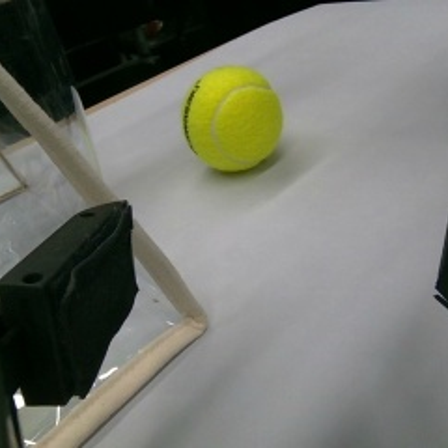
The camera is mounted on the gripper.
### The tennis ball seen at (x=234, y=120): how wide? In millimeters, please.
Something like 60 millimeters.

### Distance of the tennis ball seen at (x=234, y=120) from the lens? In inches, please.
I'd say 9.5 inches.

